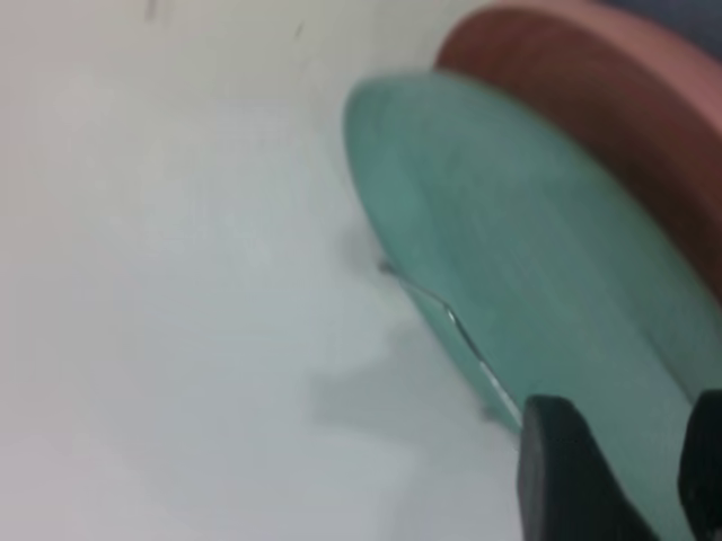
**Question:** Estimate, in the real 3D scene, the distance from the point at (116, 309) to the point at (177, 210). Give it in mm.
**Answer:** About 56 millimeters apart.

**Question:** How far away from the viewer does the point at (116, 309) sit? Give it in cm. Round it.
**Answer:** Roughly 33 centimeters.

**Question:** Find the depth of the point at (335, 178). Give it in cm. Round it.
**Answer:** The point at (335, 178) sits about 34 centimeters away.

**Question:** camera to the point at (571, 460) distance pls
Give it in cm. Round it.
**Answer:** About 10 centimeters from the camera.

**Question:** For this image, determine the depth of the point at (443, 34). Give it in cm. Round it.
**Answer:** About 34 centimeters.

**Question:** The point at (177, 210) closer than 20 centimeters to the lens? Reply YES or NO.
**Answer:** NO

